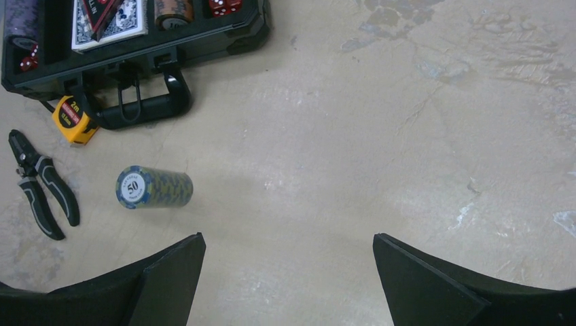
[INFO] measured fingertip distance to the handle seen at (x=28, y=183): 41.2 centimetres
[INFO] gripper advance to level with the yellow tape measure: 21.4 centimetres
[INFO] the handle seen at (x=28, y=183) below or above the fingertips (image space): above
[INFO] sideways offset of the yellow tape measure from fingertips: 25.7 centimetres left
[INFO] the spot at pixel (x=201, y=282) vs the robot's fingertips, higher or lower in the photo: lower
